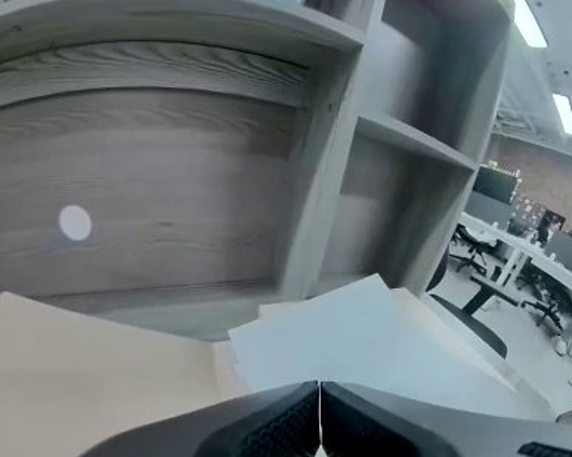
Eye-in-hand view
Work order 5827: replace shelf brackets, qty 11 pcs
In this picture, how far from the camera is the surface at (x=516, y=284)? Measure in cm. No need to be exact. -> 218
Taking depth into account, what's the distance between the sheet at (x=379, y=336) and the surface at (x=136, y=259)? Measure in cm. No need to be exact. -> 35
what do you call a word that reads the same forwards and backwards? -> A palindrome
Which has the lower depth value, the sheet at (x=379, y=336) or the surface at (x=163, y=312)? -> sheet at (x=379, y=336)
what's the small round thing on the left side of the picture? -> It's a white round spot, maybe a sticker, on the wood-grain back panel.
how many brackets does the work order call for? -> It calls for 11 pcs.
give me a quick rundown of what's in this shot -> A wrist-camera view of a grey wood-grain shelf unit with pale sheets in front of it, black gripper fingers at the bottom edge, and an office with desks and chairs off to the right.
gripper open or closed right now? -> It looks closed, with the two fingers meeting at the bottom of the frame.
